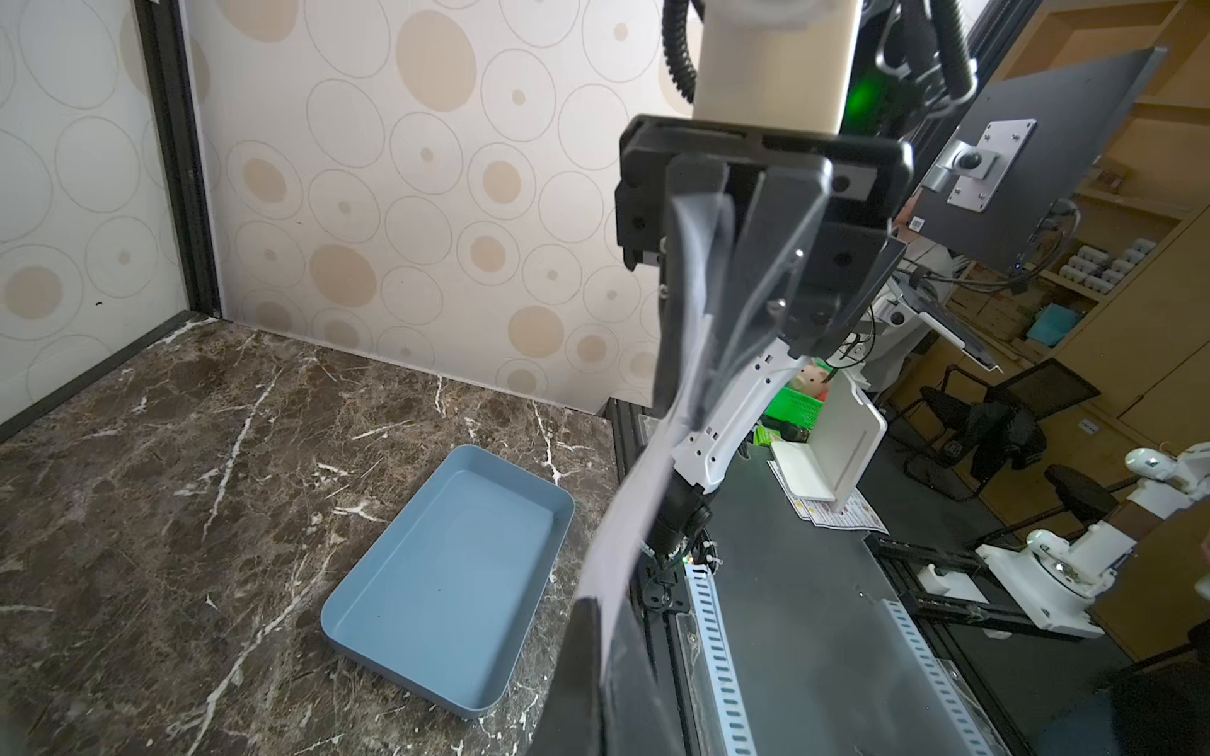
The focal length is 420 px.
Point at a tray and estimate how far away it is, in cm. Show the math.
Pixel: (430, 607)
Endpoints: (380, 536), (534, 614)
Size in pixels = sqrt((534 - 380)^2 + (614 - 536)^2) = 173 px
Physical size: about 19.2 cm
Depth = focal length * physical size / size in pixels = 420 * 19.2 / 173 = 46.6 cm
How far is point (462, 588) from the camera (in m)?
0.484
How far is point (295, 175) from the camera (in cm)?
63.5
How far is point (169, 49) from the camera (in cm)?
53.6
